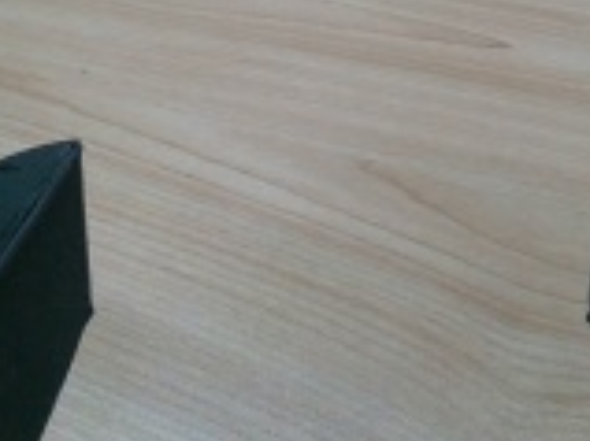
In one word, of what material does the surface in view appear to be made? Wood
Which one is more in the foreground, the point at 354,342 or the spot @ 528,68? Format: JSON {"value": "point at 354,342"}
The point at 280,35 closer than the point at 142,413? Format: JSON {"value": false}
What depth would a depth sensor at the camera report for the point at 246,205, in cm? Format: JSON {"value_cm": 20.1}
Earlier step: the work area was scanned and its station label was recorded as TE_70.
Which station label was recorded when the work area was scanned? TE_70
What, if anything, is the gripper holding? Nothing visible
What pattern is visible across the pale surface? Wavy grain lines
